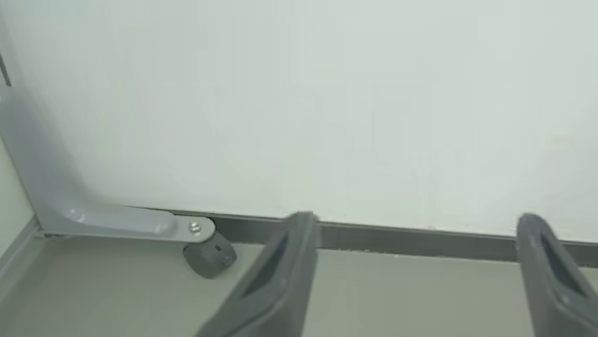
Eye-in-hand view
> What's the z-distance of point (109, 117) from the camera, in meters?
Depth: 0.667 meters.
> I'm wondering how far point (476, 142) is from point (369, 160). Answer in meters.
Roughly 0.141 meters.
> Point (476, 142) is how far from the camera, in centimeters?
Depth: 60.5 centimeters.
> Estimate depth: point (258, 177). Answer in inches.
About 27.1 inches.
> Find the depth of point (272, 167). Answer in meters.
Approximately 0.675 meters.
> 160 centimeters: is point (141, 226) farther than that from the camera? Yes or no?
No.
